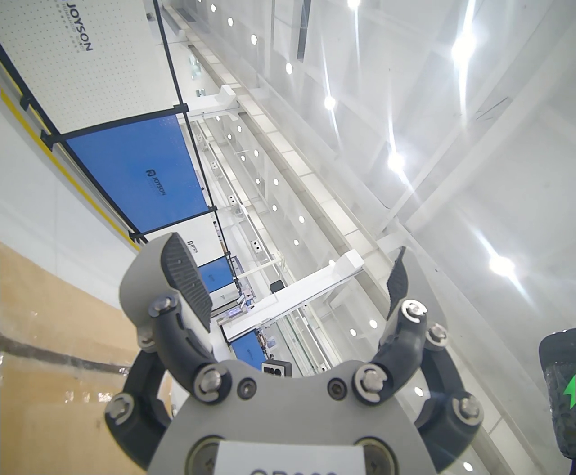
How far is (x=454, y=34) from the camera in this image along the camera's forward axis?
4799 millimetres

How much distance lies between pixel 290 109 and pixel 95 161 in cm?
950.4

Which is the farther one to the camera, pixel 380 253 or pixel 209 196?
pixel 380 253

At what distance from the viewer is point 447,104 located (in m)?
5.69

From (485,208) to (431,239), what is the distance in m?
2.01

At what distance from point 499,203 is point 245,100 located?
38.090ft

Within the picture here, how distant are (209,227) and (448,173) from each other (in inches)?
273.33

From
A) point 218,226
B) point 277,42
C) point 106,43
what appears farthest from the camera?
point 277,42

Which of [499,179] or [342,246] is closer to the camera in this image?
[499,179]

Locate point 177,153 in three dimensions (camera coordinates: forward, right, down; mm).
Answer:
(2256, -1246, -903)

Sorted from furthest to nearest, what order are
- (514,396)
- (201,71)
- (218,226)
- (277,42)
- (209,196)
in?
(201,71) → (277,42) → (514,396) → (218,226) → (209,196)

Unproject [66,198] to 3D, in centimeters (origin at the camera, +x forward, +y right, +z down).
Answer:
(164.8, -186.9, -32.0)

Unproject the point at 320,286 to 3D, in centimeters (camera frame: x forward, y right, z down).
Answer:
(787.4, 97.7, 179.8)

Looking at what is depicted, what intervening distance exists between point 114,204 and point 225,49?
45.706 feet

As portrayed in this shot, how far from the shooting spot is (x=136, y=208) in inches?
100.15

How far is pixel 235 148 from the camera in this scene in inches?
473.77

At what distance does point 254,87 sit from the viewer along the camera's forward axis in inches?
437.24

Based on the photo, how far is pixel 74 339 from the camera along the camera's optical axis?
222 millimetres

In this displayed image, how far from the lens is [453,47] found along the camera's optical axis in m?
4.96

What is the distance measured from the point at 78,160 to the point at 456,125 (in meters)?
7.89

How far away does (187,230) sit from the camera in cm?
326.9

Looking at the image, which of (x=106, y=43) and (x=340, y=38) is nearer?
(x=106, y=43)

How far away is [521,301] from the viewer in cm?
573.0
